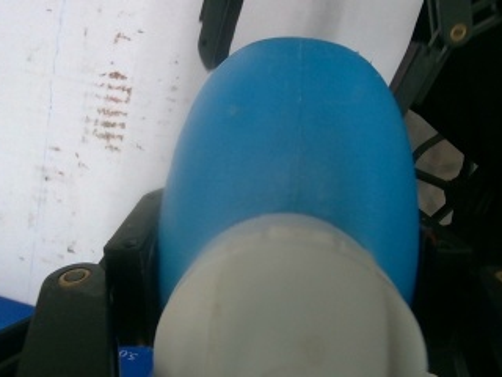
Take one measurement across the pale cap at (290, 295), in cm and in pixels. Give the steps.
True size ~ 4.2 cm
Edges: (171, 295), (399, 295)
Size in the image = 399 - 171 = 228 px
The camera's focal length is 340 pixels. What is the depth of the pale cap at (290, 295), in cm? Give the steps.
Depth = focal length * true size / size in the image = 340 * 4.2 / 228 = 6.3 cm
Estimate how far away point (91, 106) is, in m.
0.324
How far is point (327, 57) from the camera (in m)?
0.088
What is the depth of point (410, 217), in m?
0.082
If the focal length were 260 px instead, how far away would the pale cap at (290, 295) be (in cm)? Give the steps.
Depth = focal length * true size / size in the image = 260 * 4.2 / 228 = 4.8 cm
